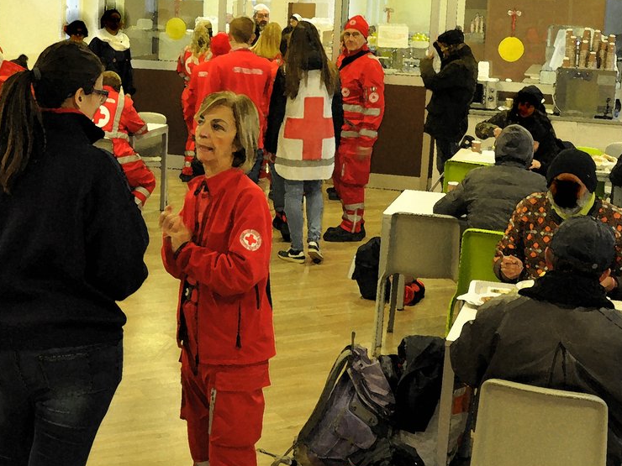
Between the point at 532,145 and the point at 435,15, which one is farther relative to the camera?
the point at 435,15

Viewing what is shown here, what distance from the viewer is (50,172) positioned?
8.39 feet

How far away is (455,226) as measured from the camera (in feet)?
17.2

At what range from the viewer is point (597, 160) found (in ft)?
24.6

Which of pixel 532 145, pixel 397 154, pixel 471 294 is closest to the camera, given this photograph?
pixel 471 294

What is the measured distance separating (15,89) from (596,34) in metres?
9.12

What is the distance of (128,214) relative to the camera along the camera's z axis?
2.64m

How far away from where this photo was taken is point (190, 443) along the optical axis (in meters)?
3.38

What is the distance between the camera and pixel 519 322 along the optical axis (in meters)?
3.19

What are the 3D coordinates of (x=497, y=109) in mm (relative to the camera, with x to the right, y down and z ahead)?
(1878, -1265, 10847)

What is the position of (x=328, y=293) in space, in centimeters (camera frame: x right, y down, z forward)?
(10, 39, 674)

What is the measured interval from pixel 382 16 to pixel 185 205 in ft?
27.6

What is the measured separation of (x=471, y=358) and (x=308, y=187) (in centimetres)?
437

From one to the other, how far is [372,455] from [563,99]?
300 inches

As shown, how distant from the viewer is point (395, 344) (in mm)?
5886

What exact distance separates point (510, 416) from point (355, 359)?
103 centimetres

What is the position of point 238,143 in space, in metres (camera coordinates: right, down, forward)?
(-0.22, -0.28, 3.17)

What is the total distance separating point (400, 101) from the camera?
35.9 ft

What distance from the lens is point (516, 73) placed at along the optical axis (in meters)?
11.0

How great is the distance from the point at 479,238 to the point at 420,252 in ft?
2.19

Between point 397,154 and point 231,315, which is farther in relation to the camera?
point 397,154

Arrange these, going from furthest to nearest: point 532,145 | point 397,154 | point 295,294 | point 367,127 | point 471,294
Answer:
point 397,154 → point 367,127 → point 295,294 → point 532,145 → point 471,294

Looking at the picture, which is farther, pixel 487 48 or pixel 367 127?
pixel 487 48
